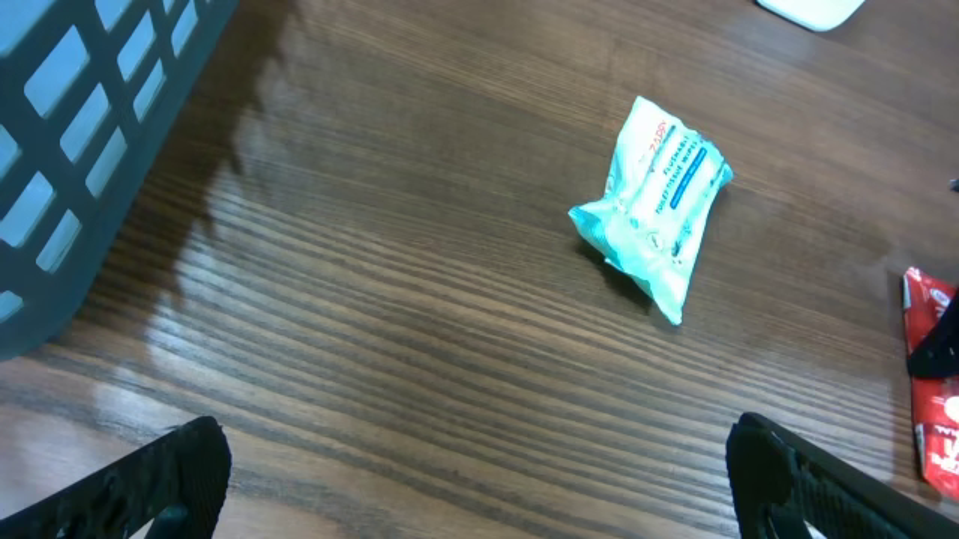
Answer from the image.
Only counting the approach direction, the basket at 101,57 is forward of the fingertip plane by 9.5 centimeters.
Measured sideways from the fingers, the position of the basket at 101,57 is 11.9 centimeters to the left.
The colourful snack bag at 645,223 lies ahead of the gripper tips, along the gripper axis, by 17.2 centimeters.
Counting only the direction the gripper points, the red-and-white packet at 926,292 is ahead of the jaw tips by 21.5 centimeters.
